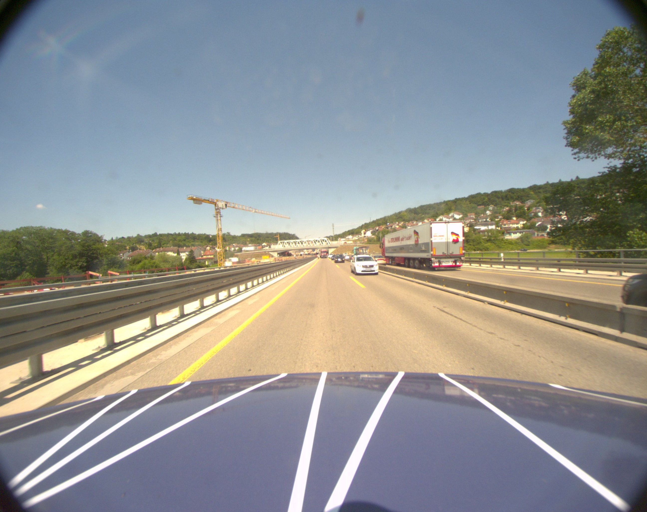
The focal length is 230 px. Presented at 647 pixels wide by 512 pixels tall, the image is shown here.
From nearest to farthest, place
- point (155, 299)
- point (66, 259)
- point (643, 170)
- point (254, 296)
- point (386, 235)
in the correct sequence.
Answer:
point (155, 299), point (254, 296), point (643, 170), point (386, 235), point (66, 259)

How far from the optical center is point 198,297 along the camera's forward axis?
254 inches

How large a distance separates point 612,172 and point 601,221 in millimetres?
6739

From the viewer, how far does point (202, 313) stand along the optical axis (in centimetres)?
681

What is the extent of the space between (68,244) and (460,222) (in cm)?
9326

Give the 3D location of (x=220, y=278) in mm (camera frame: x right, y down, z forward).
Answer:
(-3536, 669, 7697)

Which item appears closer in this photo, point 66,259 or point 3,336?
point 3,336

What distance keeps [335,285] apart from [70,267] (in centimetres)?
9301

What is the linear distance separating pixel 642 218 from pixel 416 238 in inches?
569

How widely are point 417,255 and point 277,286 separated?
13.2 meters

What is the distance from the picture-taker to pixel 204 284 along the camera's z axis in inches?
264

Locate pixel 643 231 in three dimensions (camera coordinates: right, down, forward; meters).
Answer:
(22.01, -1.87, 15.67)

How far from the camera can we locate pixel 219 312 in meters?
7.00

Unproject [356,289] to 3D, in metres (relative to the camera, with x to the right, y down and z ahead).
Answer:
(1.49, 1.47, 10.69)

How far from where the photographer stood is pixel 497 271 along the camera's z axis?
16798 millimetres

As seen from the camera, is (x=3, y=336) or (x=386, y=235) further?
(x=386, y=235)

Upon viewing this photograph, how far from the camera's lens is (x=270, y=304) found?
8279 millimetres

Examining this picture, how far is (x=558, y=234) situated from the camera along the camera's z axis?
21.5 metres

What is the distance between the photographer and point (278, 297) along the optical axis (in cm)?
941

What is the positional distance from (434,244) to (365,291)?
941 cm

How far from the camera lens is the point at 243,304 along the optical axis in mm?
8279

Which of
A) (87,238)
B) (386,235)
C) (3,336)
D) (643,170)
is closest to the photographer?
(3,336)

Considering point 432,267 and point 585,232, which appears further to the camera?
point 585,232
